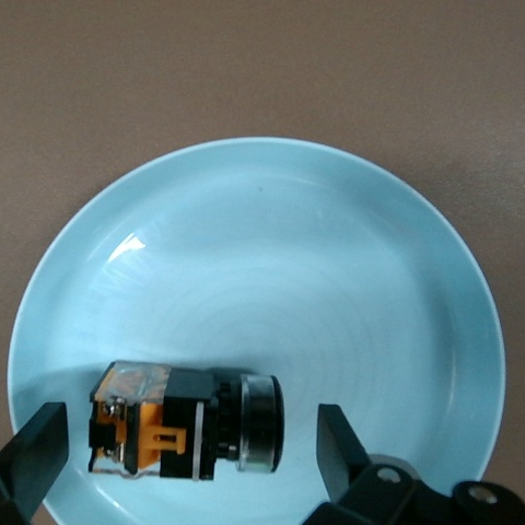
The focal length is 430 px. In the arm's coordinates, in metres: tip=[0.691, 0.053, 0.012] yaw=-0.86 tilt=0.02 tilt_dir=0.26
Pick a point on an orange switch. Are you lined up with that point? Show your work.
Orange switch: pixel (183, 426)
Spot straight below the gripper: (192, 427)
Offset right in the image ≈ -0.001 m
Offset up in the image ≈ 0.011 m
Image right, in the arm's axes = (cos(yaw), sin(yaw)) = (cos(-0.86), sin(-0.86)) = (0.652, -0.758)
Image up, in the arm's axes = (-sin(yaw), cos(yaw)) = (0.758, 0.652)
Move = offset right × image right + offset up × image up = -0.001 × (0.652, -0.758) + 0.011 × (0.758, 0.652) = (0.008, 0.008) m
Goal = tip + move = (0.691, 0.053) + (0.008, 0.008) = (0.699, 0.061) m
Distance to move = √(0.008² + 0.008²) = 0.011 m
Lined up (within 0.02 m)? 0.011 < 0.02, so yes
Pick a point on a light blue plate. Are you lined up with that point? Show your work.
Light blue plate: pixel (303, 252)
Spot straight below the gripper: (192, 427)
Offset right in the image ≈ 0.045 m
Offset up in the image ≈ 0.066 m
Image right, in the arm's axes = (cos(yaw), sin(yaw)) = (cos(-0.86), sin(-0.86)) = (0.652, -0.758)
Image up, in the arm's axes = (-sin(yaw), cos(yaw)) = (0.758, 0.652)
Move = offset right × image right + offset up × image up = 0.045 × (0.652, -0.758) + 0.066 × (0.758, 0.652) = (0.079, 0.009) m
Goal = tip + move = (0.691, 0.053) + (0.079, 0.009) = (0.770, 0.062) m
Distance to move = √(0.079² + 0.009²) = 0.080 m
Lined up (within 0.02 m)? 0.080 ≥ 0.02, so no
